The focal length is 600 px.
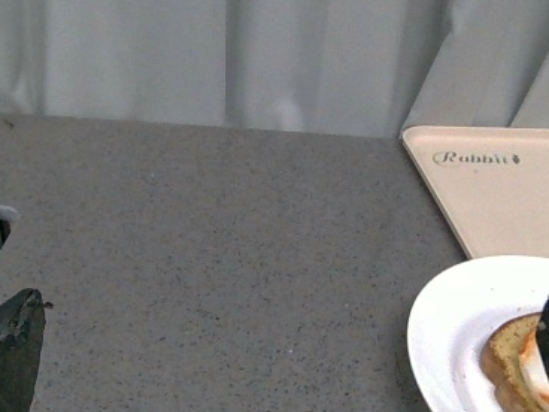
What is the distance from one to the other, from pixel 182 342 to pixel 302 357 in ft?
0.27

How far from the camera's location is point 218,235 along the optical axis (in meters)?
0.51

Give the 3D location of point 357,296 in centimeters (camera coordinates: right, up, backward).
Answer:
(6.3, -7.0, -46.7)

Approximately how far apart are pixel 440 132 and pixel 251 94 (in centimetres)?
22.3

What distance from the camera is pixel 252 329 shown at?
424 mm

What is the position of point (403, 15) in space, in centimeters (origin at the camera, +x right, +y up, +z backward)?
(13.1, 19.4, -61.7)

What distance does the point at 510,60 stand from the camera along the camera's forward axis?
670 millimetres

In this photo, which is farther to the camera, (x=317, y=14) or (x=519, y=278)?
(x=317, y=14)

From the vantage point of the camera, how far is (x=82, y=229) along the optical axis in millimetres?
501

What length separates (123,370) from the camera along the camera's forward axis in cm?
37.9

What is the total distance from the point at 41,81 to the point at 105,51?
87 mm

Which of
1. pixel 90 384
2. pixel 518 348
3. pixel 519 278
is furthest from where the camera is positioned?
pixel 519 278

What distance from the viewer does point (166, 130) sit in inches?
26.26

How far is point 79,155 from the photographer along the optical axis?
23.76 inches

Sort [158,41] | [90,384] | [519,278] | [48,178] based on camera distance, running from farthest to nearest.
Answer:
[158,41] → [48,178] → [519,278] → [90,384]

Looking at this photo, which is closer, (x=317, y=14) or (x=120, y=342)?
(x=120, y=342)

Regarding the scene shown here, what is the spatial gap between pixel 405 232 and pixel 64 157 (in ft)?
1.13

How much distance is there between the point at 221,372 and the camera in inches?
15.27

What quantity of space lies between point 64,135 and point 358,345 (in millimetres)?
399

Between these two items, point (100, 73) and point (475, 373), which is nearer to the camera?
point (475, 373)

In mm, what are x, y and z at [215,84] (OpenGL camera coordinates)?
(-66, 134, -653)

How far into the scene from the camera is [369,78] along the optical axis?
0.66m

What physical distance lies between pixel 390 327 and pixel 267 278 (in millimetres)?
100
